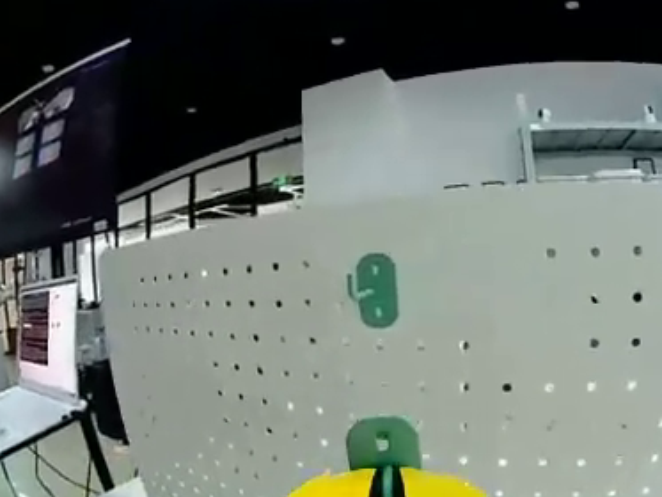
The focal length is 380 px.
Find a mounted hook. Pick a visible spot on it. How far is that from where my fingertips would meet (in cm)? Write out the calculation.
Where the fingertips would meet: at (411, 447), depth ≈ 12.8 cm
Mounted hook: at (371, 288), depth ≈ 23.3 cm
Ahead = object depth - fingertip depth = 23.3 - 12.8 = 10.5 cm
Right of the fingertips ≈ -1.6 cm
Down from the fingertips ≈ -5.9 cm
Distance = √(ahead² + right² + down²) = √(10.5² + (-1.6)² + (-5.9)²) = 12.1 cm
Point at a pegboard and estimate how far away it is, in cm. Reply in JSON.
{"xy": [590, 373], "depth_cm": 18.9}
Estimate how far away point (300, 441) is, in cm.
26.9
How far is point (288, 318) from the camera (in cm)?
25.9
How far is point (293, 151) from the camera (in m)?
3.522
